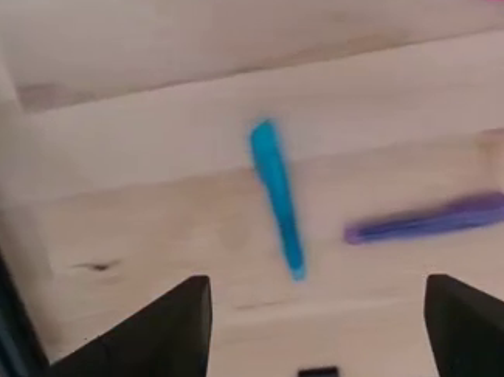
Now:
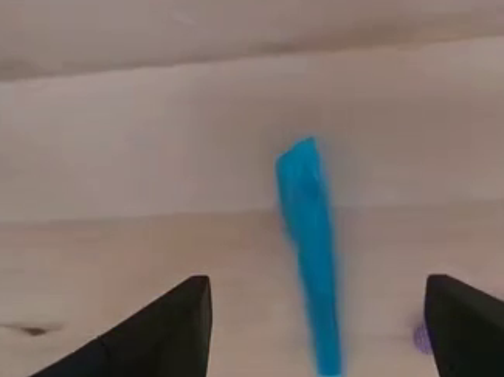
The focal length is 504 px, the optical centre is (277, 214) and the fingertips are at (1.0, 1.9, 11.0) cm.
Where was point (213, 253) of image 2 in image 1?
[215, 200]
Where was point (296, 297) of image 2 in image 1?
[270, 221]
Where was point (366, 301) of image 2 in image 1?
[315, 218]
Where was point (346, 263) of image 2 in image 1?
[299, 196]
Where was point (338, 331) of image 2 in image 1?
[299, 240]
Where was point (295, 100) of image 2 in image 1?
[257, 98]
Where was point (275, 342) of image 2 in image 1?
[259, 252]
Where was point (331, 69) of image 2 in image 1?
[276, 78]
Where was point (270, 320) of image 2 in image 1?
[255, 238]
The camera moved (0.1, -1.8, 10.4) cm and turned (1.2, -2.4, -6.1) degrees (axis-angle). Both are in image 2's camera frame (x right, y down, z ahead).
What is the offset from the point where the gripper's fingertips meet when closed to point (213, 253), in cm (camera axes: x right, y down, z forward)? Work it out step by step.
Same point in image 1: (215, 200)
Lens distortion: small
Corrected for the turn = (215, 200) rotated by (-1.2, 2.4, 6.1) degrees = (238, 205)
Parallax in y = 205 − 253 = -48 px
Pixels from centre = 205 − 214 = -9 px
Depth = (focal length × move down − pixels from centre × move ahead) ÷ parallax = (504 × (-1.8) − (-9) × 10.4) ÷ (-48) = (-907.2 − (-93.6)) ÷ (-48) = -813.6 ÷ (-48) = 16.9 cm
Right of the camera = (x − centre x) × depth ÷ focal length = (213 − 277) × 16.9 ÷ 504 = -2.1 cm
Down from the camera = (y − centre y) × depth ÷ focal length = (253 − 214) × 16.9 ÷ 504 = 1.3 cm
From the fingertips = (right, down, depth) − fingertips = (-2.1, 1.3, 16.9) − (1.0, 1.9, 11.0) = (-3.1, -0.6, 5.9) cm
Between the fingers? no
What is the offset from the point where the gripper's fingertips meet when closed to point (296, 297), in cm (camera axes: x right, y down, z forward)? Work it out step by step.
Same point in image 1: (270, 221)
Lens distortion: small
Corrected for the turn = (270, 221) rotated by (-1.2, 2.4, 6.1) degrees = (290, 232)
Parallax in y = 232 − 297 = -65 px
Pixels from centre = 232 − 214 = 18 px
Depth = (focal length × move down − pixels from centre × move ahead) ÷ parallax = (504 × (-1.8) − 18 × 10.4) ÷ (-65) = (-907.2 − 187.2) ÷ (-65) = -1094.4 ÷ (-65) = 16.8 cm
Right of the camera = (x − centre x) × depth ÷ focal length = (296 − 277) × 16.8 ÷ 504 = 0.6 cm
Down from the camera = (y − centre y) × depth ÷ focal length = (297 − 214) × 16.8 ÷ 504 = 2.8 cm
From the fingertips = (right, down, depth) − fingertips = (0.6, 2.8, 16.8) − (1.0, 1.9, 11.0) = (-0.4, 0.9, 5.8) cm
Between the fingers? no
